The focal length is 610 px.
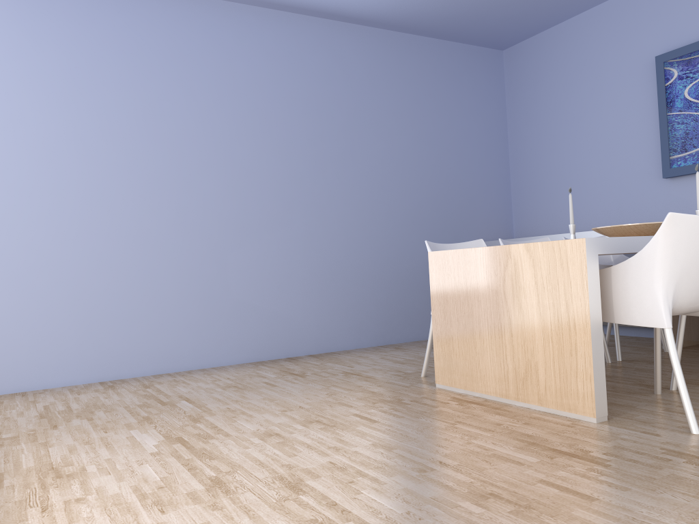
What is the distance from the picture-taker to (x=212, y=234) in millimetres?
4385

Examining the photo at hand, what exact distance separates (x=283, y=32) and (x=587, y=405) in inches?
143

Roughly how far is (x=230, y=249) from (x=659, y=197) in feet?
10.6

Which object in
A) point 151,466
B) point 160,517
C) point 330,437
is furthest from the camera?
point 330,437

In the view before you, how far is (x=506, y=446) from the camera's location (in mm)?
2106

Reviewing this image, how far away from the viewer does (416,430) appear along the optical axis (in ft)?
7.78

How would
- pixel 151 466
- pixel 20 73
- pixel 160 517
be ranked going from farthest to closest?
pixel 20 73 > pixel 151 466 > pixel 160 517

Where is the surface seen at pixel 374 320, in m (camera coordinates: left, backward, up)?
(-0.21, -5.03, -0.49)

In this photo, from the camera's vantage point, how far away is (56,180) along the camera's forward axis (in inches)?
153

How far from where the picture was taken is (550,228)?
215 inches

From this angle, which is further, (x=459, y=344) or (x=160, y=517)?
(x=459, y=344)

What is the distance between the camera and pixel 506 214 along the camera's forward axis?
5824 millimetres

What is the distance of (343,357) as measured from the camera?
4.47 meters

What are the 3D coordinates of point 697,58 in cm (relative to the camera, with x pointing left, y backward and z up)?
(-241, -420, 141)

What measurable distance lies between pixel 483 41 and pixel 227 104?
8.46 feet

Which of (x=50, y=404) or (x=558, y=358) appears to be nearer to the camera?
(x=558, y=358)

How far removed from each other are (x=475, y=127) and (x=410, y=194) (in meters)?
1.02

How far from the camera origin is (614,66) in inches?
190

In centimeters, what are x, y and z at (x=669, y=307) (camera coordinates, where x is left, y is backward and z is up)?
(-119, -225, -17)

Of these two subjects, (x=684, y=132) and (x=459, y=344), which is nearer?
(x=459, y=344)

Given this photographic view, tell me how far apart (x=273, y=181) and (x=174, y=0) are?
145 centimetres

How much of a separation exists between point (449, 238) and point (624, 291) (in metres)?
3.11

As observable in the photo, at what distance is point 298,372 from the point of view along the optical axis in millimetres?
3907
